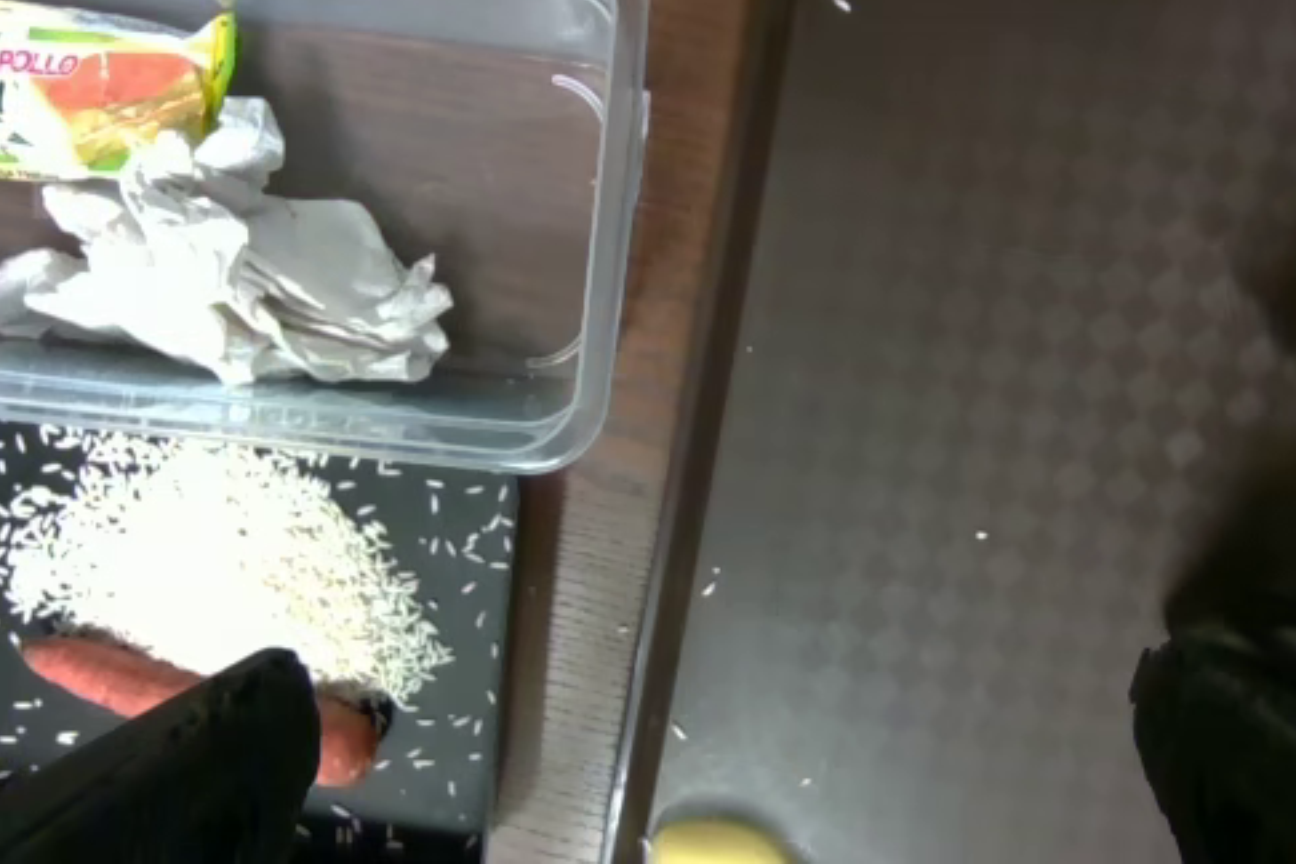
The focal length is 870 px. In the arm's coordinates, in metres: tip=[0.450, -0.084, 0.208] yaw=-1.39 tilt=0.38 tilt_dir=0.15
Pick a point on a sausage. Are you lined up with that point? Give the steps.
Sausage: at (92, 668)
Where the gripper would land: (708, 435)
Gap right in the image ≈ -0.222 m
Gap up in the image ≈ -0.086 m
Image right, in the arm's axes = (cos(yaw), sin(yaw)) = (cos(-1.39), sin(-1.39)) = (0.180, -0.984)
Image up, in the arm's axes = (-sin(yaw), cos(yaw)) = (0.984, 0.180)
Move = gap right × image right + gap up × image up = -0.222 × (0.180, -0.984) + (-0.086) × (0.984, 0.180) = (-0.125, 0.203) m
Goal = tip + move = (0.450, -0.084) + (-0.125, 0.203) = (0.325, 0.119) m
Length of the move = √((-0.125)² + 0.203²) = 0.238 m
Lined up (within 0.02 m)? 0.238 ≥ 0.02, so no
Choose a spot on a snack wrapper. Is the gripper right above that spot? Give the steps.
Snack wrapper: at (28, 89)
Where the gripper would land: (708, 435)
Gap right in the image ≈ -0.220 m
Gap up in the image ≈ 0.113 m
Image right, in the arm's axes = (cos(yaw), sin(yaw)) = (cos(-1.39), sin(-1.39)) = (0.180, -0.984)
Image up, in the arm's axes = (-sin(yaw), cos(yaw)) = (0.984, 0.180)
Move = gap right × image right + gap up × image up = -0.220 × (0.180, -0.984) + 0.113 × (0.984, 0.180) = (0.072, 0.237) m
Goal = tip + move = (0.450, -0.084) + (0.072, 0.237) = (0.522, 0.153) m
Length of the move = √(0.072² + 0.237²) = 0.248 m
Lined up (within 0.02 m)? 0.248 ≥ 0.02, so no
